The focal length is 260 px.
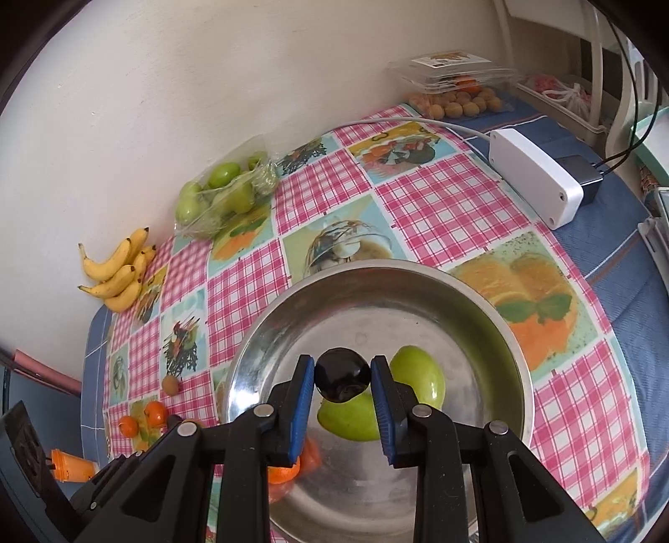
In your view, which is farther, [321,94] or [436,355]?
[321,94]

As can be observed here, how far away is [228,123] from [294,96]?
0.121 meters

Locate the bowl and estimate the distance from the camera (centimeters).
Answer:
(494, 318), 14.5 centimeters

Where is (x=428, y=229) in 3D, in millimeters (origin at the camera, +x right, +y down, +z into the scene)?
(85, -62, 229)

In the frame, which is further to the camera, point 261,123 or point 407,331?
point 261,123

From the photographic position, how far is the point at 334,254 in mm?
258

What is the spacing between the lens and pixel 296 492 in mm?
167

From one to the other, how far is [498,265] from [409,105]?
1.075 ft

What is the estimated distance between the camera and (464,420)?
0.151 metres

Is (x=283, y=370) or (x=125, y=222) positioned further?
(x=125, y=222)

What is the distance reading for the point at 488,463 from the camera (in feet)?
0.170

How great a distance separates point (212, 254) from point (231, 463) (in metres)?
0.351

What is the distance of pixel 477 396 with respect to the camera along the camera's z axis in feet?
0.504

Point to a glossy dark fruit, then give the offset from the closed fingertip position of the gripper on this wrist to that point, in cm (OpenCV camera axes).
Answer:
[342,380], offset (0.0, 0.4, -1.4)

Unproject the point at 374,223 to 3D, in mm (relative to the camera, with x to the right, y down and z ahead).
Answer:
(36, -73, 255)

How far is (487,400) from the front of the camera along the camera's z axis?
0.148 meters

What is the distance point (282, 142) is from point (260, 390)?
0.391 metres

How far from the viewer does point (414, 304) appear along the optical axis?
0.647ft

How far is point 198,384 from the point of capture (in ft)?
0.852
